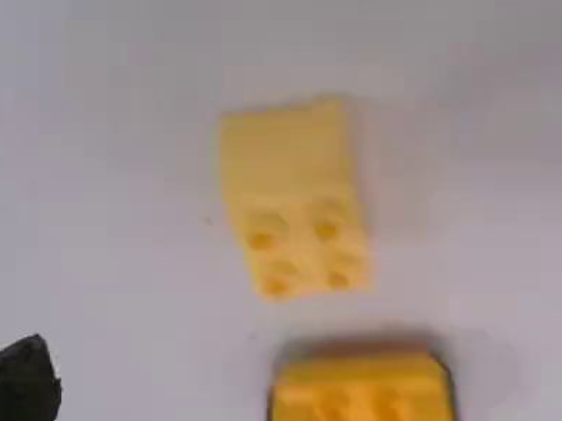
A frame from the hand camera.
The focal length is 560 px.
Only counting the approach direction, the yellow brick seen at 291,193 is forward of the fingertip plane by 5 centimetres.
